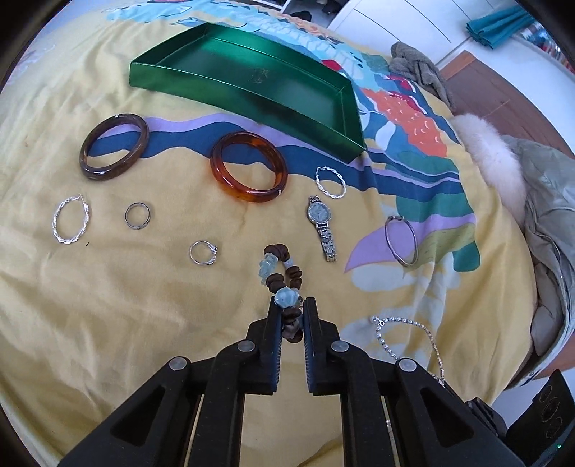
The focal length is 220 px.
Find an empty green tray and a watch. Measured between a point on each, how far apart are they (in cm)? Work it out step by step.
Empty green tray: at (201, 64), depth ~ 21.2 cm
Watch: at (321, 224), depth ~ 20.8 cm
Difference in the image plane ~ 27.7 cm
Depth difference = 21.2 - 20.8 = 0.4 cm
Distance = sqrt(difference in the image plane**2 + depth difference**2) = sqrt(27.7**2 + 0.4**2) = 27.7 cm
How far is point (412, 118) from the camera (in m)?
0.40
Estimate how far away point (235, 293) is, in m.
0.15
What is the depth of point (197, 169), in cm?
16.6
